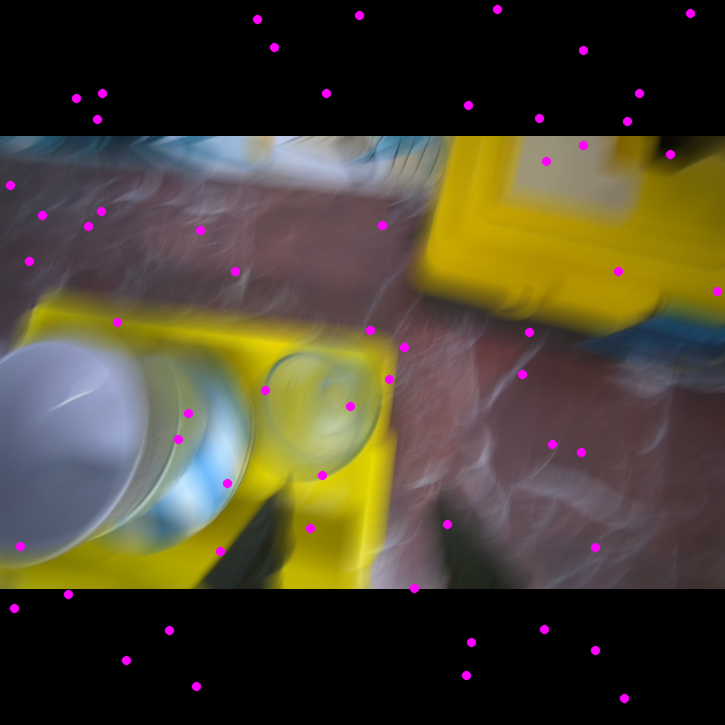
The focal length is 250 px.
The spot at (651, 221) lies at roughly 0.14 m from the camera.
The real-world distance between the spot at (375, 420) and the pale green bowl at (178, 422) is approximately 0.17 m.
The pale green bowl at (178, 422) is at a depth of 0.23 m.
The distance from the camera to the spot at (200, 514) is 0.27 m.
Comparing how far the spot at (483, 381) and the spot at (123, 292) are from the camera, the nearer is the spot at (483, 381).
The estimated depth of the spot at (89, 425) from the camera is 0.25 m.
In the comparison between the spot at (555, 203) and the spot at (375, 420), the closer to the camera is the spot at (555, 203).
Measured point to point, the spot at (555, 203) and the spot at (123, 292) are 0.49 m apart.
